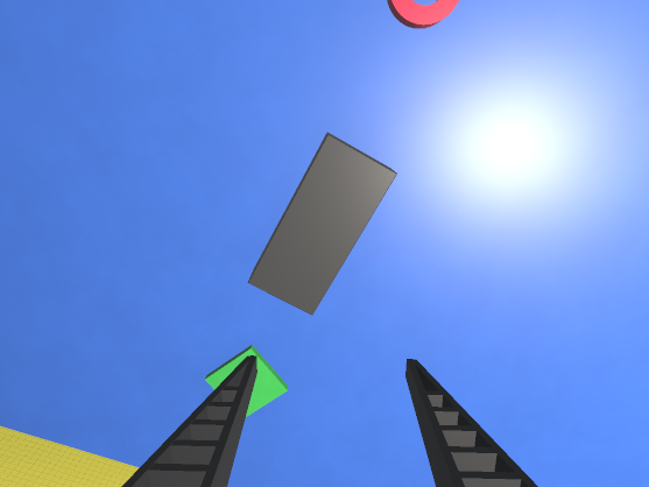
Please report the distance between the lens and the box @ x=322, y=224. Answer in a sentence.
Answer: The camera is separated from the box @ x=322, y=224 by 40.9 cm.
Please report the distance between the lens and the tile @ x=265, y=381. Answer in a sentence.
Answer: The camera is separated from the tile @ x=265, y=381 by 49.2 cm.
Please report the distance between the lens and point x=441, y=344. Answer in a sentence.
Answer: The camera is separated from point x=441, y=344 by 49.0 cm.
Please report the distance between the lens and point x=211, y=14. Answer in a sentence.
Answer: The camera is separated from point x=211, y=14 by 39.9 cm.
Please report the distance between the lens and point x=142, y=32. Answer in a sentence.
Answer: The camera is separated from point x=142, y=32 by 40.2 cm.
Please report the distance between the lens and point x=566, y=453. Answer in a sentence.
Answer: The camera is separated from point x=566, y=453 by 53.2 cm.
